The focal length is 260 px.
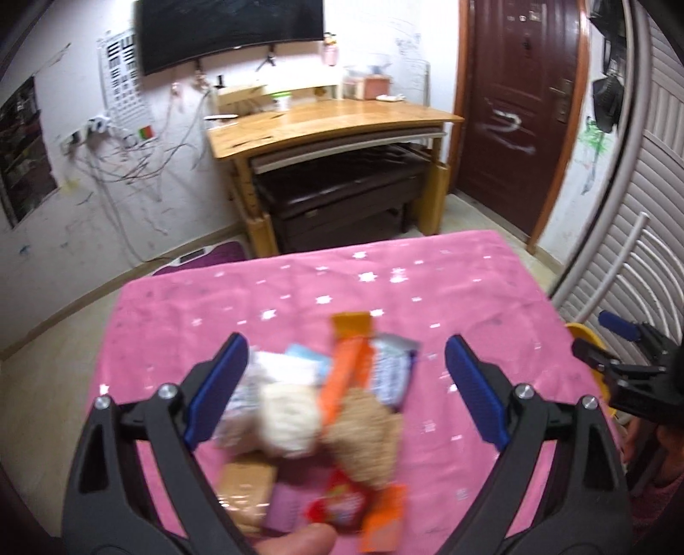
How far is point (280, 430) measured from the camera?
0.461 feet

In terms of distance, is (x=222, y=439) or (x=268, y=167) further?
(x=268, y=167)

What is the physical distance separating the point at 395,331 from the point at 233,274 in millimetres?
205

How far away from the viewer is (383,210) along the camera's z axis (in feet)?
4.197

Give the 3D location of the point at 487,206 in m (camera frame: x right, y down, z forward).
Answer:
(1.055, -0.470, 1.723)

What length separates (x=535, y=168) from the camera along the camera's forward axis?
123.4 cm

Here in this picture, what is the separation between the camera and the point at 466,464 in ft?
0.497

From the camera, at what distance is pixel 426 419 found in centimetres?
18.6

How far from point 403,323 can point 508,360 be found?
0.118 m

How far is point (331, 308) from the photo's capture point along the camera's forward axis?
0.899 feet

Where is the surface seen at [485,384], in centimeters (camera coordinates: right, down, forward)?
(4.6, 3.8, 7.2)

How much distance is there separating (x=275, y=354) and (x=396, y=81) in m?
1.920

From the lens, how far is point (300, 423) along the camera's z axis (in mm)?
142

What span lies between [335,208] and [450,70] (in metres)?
1.420

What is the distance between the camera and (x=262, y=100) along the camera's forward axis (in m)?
1.159

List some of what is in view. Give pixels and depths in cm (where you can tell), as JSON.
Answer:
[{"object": "worktop", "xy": [449, 290], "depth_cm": 28.7}, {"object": "dark screen", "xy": [226, 30]}, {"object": "brown door", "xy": [517, 106], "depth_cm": 114.0}, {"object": "wooden desk", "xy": [324, 123], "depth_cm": 89.0}]

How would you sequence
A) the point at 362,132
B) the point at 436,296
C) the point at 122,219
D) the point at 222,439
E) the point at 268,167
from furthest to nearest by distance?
1. the point at 122,219
2. the point at 362,132
3. the point at 268,167
4. the point at 436,296
5. the point at 222,439

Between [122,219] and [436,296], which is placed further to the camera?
[122,219]
